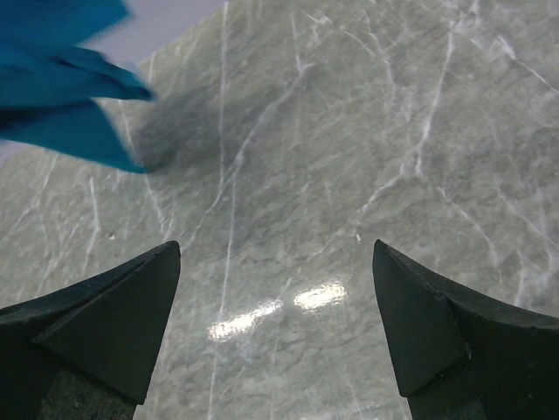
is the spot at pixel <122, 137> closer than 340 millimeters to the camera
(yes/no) no
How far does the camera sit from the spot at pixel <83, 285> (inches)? approximately 3.7 inches
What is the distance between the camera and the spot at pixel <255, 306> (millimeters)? approximately 377 millimeters
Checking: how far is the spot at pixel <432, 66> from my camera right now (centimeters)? approximately 35.9 centimeters
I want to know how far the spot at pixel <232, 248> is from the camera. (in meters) approximately 0.408 meters
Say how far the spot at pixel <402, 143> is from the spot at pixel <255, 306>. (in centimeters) approximately 23.3 centimeters
